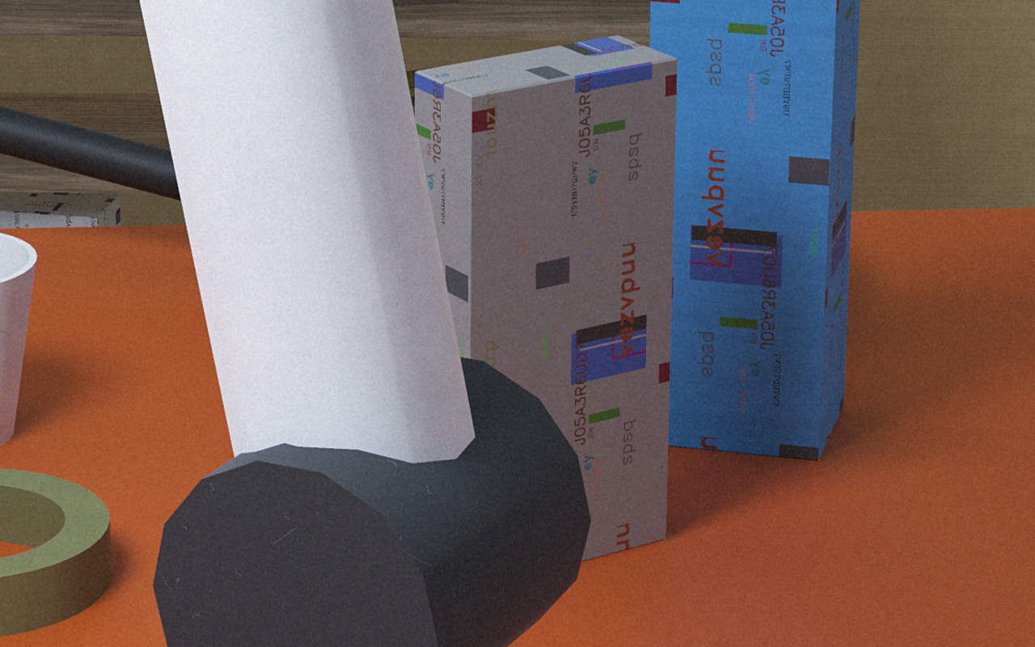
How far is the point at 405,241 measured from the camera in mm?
1018

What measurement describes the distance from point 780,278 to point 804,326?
0.074 feet

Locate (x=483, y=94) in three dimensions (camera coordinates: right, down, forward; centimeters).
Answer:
(-1.2, -8.3, 136.8)

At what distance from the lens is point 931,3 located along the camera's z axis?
411.8 centimetres

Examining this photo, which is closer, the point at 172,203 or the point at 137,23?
the point at 137,23

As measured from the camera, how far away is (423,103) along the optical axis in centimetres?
139.4

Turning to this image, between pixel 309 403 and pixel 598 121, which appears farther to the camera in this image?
pixel 598 121

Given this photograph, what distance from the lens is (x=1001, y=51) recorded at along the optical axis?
4136mm

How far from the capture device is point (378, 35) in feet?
3.31

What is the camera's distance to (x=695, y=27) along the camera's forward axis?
4.955ft

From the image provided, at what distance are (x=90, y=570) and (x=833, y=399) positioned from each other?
347 mm

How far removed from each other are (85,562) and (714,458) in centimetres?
29.0

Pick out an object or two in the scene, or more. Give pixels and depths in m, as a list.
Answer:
- box [566, 251]: 1.410 m

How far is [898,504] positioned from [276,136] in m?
0.58

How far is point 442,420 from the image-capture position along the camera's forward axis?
103.1 cm

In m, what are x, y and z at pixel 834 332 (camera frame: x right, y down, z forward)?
(0.132, 0.004, 1.571)

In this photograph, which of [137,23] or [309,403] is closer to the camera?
[309,403]

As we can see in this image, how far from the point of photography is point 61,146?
1763mm
